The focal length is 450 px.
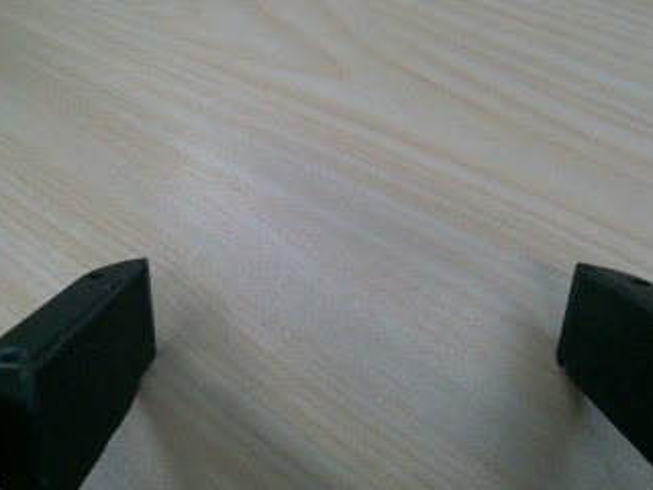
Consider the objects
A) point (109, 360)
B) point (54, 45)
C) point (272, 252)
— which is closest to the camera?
point (109, 360)

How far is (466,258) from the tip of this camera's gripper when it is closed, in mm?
30

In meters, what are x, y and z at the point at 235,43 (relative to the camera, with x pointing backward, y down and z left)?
(-0.144, -0.066, 0.030)

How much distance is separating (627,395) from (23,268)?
0.129 meters

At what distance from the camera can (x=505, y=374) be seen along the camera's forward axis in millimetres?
101

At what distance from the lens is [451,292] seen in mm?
109

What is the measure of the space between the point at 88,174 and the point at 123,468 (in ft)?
0.250

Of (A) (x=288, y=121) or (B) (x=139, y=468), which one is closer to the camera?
(B) (x=139, y=468)

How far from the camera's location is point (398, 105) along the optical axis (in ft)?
0.443

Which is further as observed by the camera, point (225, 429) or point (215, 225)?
point (215, 225)

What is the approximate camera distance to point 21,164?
0.120m

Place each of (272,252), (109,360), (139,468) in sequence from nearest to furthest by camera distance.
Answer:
1. (109,360)
2. (139,468)
3. (272,252)

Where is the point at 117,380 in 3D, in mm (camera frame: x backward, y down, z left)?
(-68, 21, 33)

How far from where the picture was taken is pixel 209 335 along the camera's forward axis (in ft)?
0.333

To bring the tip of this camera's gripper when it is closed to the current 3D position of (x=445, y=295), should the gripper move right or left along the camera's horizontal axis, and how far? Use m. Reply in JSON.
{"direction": "right", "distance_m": 0.024}

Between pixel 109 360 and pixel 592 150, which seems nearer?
pixel 109 360

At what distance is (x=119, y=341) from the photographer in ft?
0.223

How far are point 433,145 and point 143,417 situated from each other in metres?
0.102

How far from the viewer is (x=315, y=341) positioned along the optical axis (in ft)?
0.335

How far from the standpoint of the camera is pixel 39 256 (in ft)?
0.356

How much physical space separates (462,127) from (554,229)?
0.039 meters

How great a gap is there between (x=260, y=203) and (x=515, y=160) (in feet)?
0.240

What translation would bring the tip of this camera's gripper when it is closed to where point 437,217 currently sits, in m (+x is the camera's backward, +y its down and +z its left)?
(-0.006, -0.014, -0.024)

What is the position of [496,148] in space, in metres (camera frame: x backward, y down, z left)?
(-0.129, -0.028, -0.049)

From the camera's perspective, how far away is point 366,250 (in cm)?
11.3

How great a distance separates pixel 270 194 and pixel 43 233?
0.059 m

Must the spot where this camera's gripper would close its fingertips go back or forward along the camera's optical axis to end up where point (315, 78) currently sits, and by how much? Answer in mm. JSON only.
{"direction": "forward", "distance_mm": 26}
